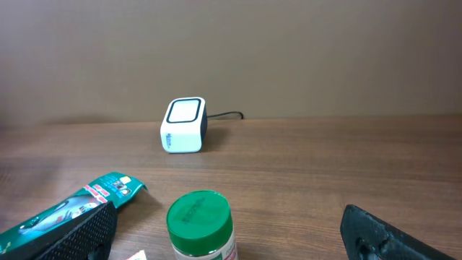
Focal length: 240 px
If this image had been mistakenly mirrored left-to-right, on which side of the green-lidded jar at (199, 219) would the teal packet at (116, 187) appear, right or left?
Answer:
right
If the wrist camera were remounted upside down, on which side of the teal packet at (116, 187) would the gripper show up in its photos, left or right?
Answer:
left
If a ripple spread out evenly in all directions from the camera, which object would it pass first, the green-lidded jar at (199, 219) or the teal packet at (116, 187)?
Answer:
the green-lidded jar
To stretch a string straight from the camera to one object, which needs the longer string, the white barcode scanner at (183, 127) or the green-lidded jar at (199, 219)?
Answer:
the white barcode scanner
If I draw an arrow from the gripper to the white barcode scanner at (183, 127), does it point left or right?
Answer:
left
